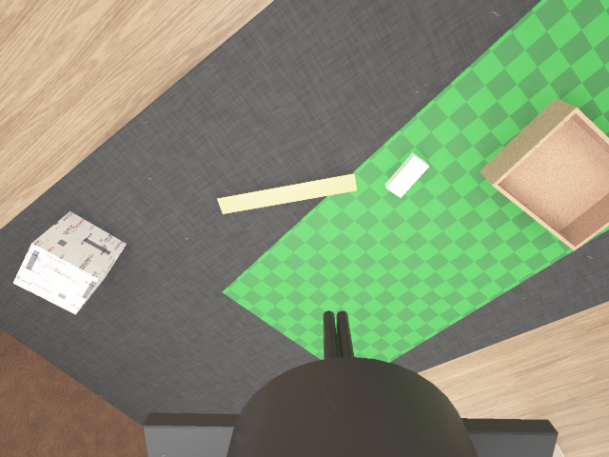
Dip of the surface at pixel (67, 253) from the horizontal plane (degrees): 90
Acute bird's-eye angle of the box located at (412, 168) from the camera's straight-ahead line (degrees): 29
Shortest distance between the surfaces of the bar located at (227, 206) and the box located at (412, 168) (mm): 35
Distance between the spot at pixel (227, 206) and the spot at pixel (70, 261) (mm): 203
